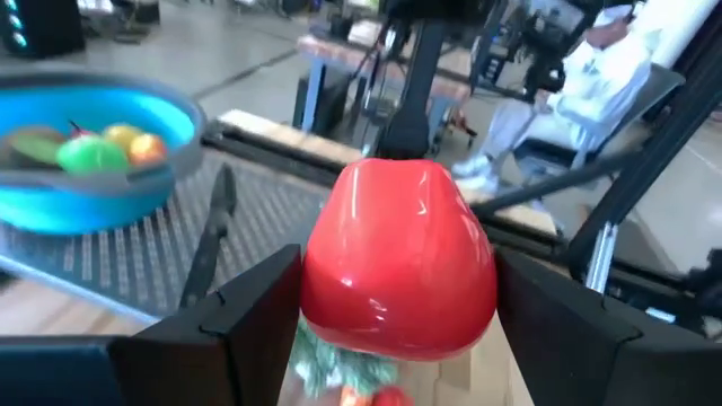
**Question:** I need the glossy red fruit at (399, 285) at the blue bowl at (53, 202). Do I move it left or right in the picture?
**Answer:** left

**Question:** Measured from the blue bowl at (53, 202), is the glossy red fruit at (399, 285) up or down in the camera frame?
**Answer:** down

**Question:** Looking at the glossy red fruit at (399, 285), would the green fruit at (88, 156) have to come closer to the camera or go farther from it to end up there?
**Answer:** closer

